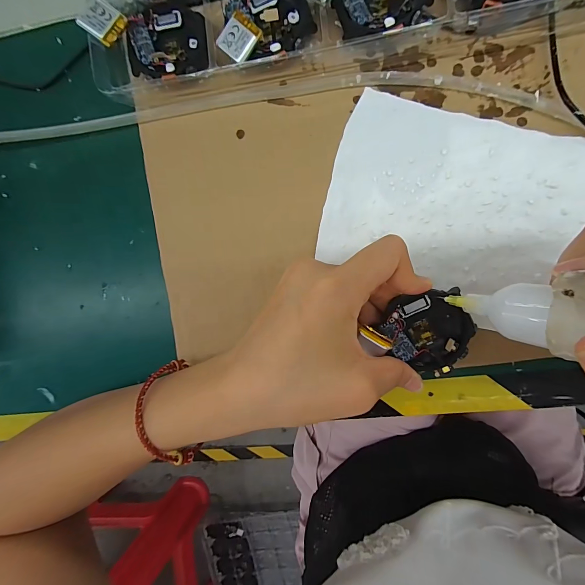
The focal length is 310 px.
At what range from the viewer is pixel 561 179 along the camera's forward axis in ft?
0.573

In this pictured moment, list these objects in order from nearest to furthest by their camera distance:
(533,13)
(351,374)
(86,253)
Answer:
(351,374) → (533,13) → (86,253)

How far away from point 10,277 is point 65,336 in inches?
2.55

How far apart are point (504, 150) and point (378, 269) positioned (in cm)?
12.1

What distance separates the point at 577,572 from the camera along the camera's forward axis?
0.553 ft

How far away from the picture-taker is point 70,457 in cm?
18.6

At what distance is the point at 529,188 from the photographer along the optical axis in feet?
0.586

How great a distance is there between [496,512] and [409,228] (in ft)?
0.700

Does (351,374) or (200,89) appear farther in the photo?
(200,89)

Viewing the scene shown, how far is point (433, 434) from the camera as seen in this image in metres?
0.308

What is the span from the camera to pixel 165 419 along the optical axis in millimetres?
166

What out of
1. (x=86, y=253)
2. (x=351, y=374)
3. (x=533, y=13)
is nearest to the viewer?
(x=351, y=374)

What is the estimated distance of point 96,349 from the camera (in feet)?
0.809

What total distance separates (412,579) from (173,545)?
0.942 metres

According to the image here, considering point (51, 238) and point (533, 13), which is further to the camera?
point (51, 238)

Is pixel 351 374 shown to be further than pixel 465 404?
No

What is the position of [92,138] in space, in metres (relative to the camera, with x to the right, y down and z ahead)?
(-0.142, -0.111, 0.233)

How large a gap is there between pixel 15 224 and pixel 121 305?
106 millimetres

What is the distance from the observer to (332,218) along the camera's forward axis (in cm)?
20.1

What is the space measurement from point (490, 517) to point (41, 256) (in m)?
0.381

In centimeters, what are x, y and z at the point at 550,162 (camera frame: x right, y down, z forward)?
(15.4, -7.8, 17.6)

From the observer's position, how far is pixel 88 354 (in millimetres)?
248

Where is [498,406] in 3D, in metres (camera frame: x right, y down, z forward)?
(0.131, 0.072, 0.191)
